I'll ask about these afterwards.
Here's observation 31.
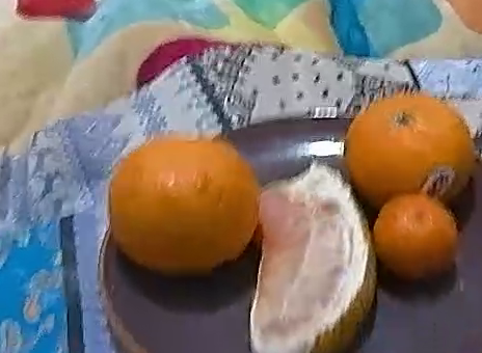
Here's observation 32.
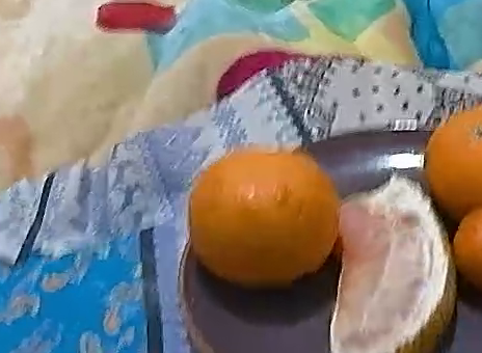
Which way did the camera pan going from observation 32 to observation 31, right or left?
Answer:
right
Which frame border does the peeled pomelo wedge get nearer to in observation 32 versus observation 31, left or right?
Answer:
right
